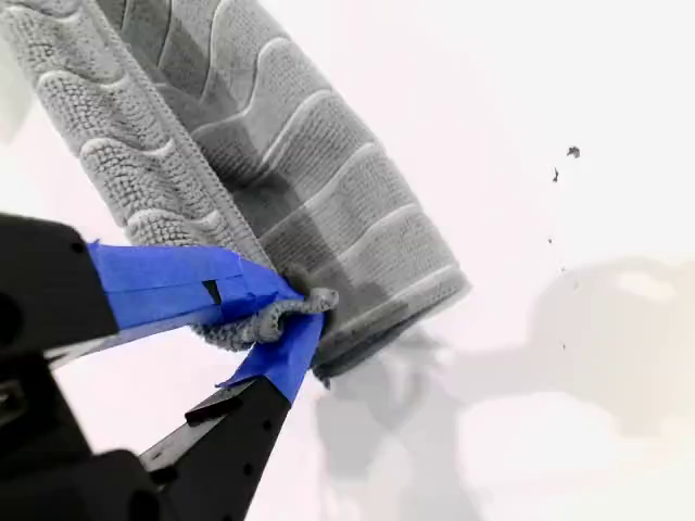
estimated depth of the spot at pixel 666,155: 143 mm.
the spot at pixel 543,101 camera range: 156 mm.
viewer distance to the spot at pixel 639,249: 153 mm.
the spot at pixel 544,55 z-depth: 152 mm.
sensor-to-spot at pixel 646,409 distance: 163 mm.
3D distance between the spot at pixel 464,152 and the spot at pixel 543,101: 29 mm.
